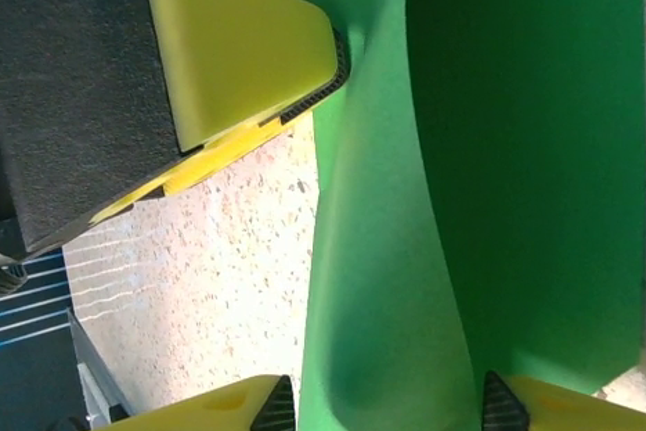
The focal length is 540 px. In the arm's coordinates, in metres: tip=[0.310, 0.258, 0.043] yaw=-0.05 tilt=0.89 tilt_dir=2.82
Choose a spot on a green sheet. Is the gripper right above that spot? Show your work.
Green sheet: at (482, 144)
Spot straight below the gripper: (408, 390)
Gap right in the picture ≈ -0.003 m
Gap up in the picture ≈ 0.041 m
Picture right, in the arm's axes = (cos(yaw), sin(yaw)) = (cos(-0.05), sin(-0.05)) = (0.999, -0.050)
Picture up, in the arm's axes = (-sin(yaw), cos(yaw)) = (0.050, 0.999)
Move = gap right * picture right + gap up * picture up = -0.003 * (0.999, -0.050) + 0.041 * (0.050, 0.999) = (-0.001, 0.041) m
Goal = tip + move = (0.310, 0.258) + (-0.001, 0.041) = (0.309, 0.299) m
Distance to move = sqrt((-0.001)^2 + 0.041^2) = 0.041 m
Lined up (within 0.02 m)? 0.041 >= 0.02, so no
